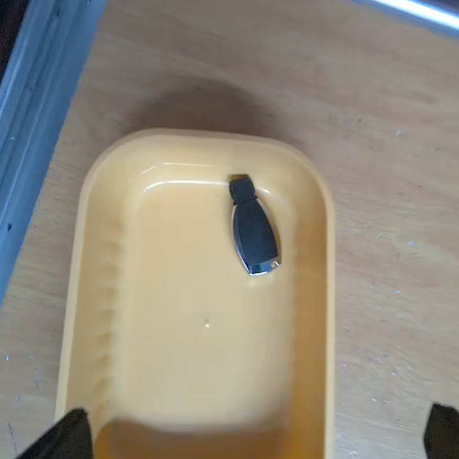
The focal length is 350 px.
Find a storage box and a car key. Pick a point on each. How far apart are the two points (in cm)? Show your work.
Storage box: pixel (202, 366), depth ≈ 27.4 cm
Car key: pixel (252, 226), depth ≈ 28.0 cm
Offset across the image ≈ 11.0 cm
Depth offset = 28.0 - 27.4 = 0.6 cm
Distance = sqrt(offset across the image^2 + depth offset^2) = sqrt(11.0^2 + 0.6^2) = 11.0 cm
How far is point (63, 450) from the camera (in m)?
0.086
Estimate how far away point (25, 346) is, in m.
0.266
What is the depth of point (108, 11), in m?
0.313
